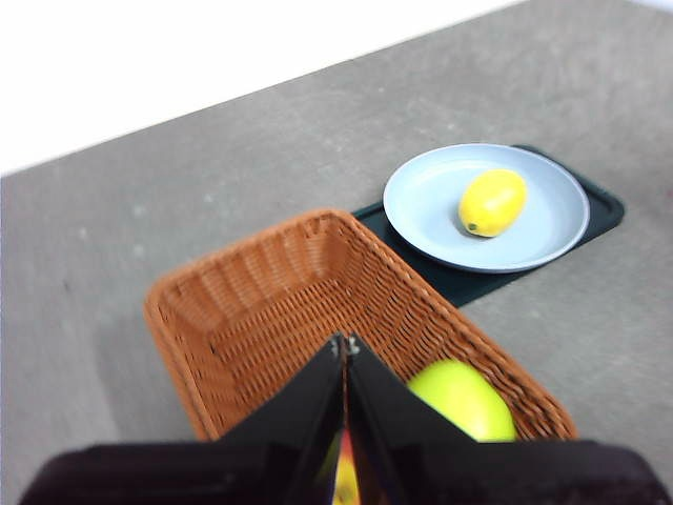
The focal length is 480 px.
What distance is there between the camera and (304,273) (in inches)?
17.87

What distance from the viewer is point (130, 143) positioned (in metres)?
0.68

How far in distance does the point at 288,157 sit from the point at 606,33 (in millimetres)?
595

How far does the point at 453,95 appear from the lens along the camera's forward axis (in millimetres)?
698

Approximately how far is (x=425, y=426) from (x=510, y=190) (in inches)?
15.85

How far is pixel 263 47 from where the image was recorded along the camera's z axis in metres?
0.72

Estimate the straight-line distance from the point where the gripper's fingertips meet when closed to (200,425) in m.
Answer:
0.21

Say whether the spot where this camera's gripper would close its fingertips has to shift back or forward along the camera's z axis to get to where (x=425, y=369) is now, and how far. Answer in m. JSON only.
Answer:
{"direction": "forward", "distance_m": 0.179}

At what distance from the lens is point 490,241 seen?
1.548 ft

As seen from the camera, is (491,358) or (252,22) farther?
(252,22)

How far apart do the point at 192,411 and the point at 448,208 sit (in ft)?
1.07

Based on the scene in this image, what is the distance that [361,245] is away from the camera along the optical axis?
415 millimetres

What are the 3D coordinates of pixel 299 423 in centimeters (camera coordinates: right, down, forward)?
(-0.8, 3.0, 8.4)

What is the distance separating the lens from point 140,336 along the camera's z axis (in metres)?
0.43

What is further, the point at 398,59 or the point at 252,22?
the point at 398,59

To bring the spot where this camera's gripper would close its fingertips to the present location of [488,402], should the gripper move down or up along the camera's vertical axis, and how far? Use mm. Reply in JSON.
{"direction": "down", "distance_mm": 60}

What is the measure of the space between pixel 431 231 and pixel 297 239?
5.57 inches

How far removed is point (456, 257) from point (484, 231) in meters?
0.04

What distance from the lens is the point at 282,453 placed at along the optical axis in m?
0.06

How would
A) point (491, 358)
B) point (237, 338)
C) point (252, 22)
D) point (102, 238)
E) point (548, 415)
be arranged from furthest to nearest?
point (252, 22) → point (102, 238) → point (237, 338) → point (491, 358) → point (548, 415)

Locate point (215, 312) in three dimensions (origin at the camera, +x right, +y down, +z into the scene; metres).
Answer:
(-0.114, 0.053, 0.421)

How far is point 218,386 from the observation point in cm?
35.1

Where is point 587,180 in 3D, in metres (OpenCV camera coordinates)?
(0.270, -0.081, 0.534)

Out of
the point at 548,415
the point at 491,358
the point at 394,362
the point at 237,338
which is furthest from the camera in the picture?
the point at 237,338

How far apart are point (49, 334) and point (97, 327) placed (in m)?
0.04

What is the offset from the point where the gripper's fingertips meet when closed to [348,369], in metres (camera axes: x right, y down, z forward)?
(0.001, 0.000, -0.023)

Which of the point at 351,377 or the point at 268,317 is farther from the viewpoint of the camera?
the point at 268,317
